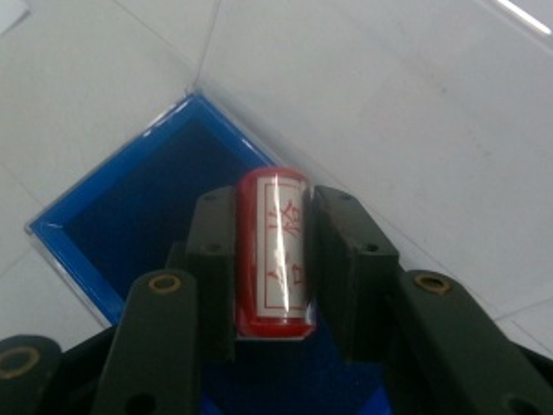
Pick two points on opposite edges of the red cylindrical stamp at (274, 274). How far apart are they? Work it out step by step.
Physical size ≈ 3.9 cm
Edge pixels: (274, 168), (274, 336)
Apparent size = 336 - 168 = 168 px
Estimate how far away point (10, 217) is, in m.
0.16
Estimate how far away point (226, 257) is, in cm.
7.6
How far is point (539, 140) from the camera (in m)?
0.18
